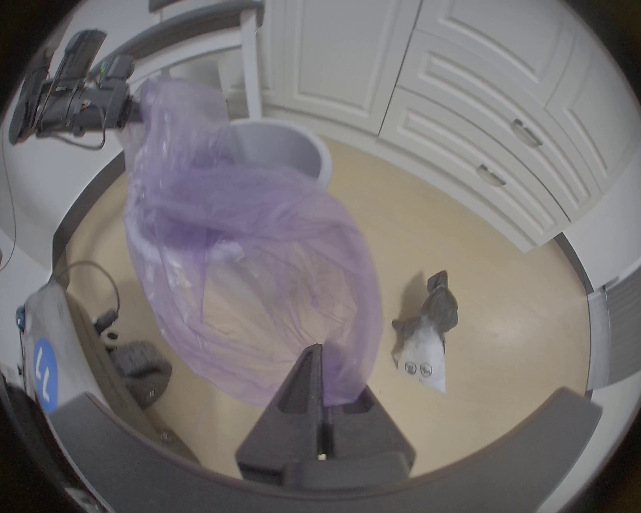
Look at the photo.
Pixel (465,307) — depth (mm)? 356
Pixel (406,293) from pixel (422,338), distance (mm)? 115
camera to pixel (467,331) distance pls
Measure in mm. 328
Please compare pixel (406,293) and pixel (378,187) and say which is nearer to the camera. pixel (406,293)
